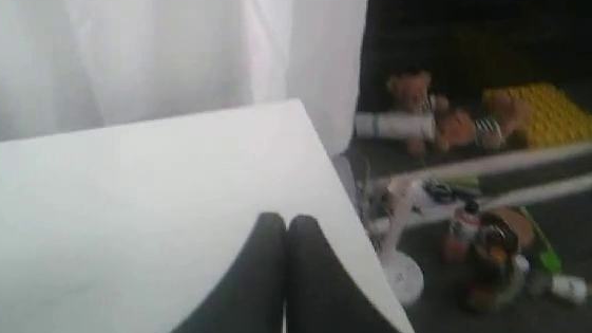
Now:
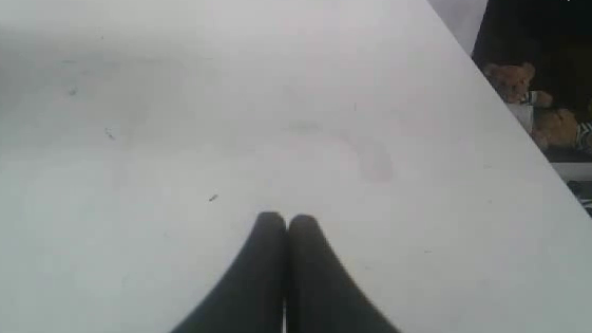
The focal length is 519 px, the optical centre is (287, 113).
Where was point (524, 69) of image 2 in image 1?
[421, 78]
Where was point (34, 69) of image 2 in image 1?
out of view
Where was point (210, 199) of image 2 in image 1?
out of view
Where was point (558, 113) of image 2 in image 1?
[456, 116]
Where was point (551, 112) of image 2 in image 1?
[449, 116]
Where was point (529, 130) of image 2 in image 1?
[432, 137]
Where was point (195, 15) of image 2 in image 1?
[114, 207]
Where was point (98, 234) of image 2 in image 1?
out of view
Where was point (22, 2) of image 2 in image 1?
out of view
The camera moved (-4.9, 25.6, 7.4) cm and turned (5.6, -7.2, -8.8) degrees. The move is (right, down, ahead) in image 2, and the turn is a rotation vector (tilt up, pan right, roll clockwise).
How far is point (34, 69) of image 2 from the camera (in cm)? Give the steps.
Match in image 1: out of view, so can't triangulate
Depth ≈ 45.6 cm
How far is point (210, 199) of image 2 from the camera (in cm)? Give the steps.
Match in image 1: out of view, so can't triangulate
Depth ≈ 34.8 cm
